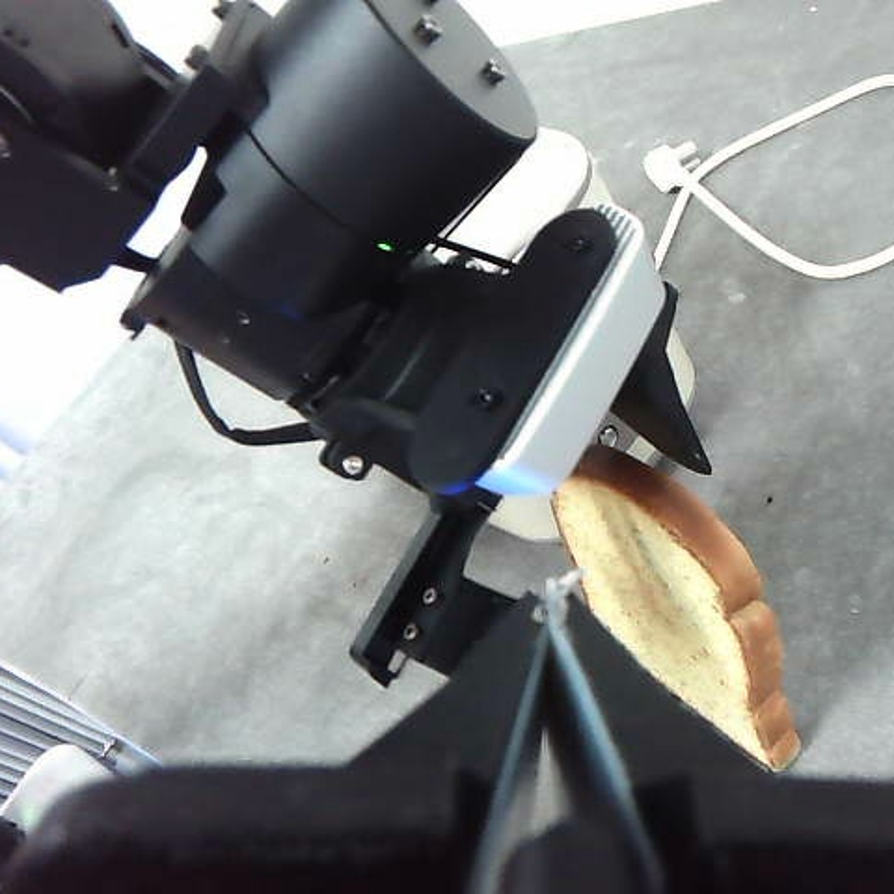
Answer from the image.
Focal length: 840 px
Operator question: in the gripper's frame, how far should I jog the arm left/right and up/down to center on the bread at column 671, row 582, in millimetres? Move 40 mm right and 87 mm down.
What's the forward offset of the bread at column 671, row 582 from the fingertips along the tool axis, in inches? 6.1 in.
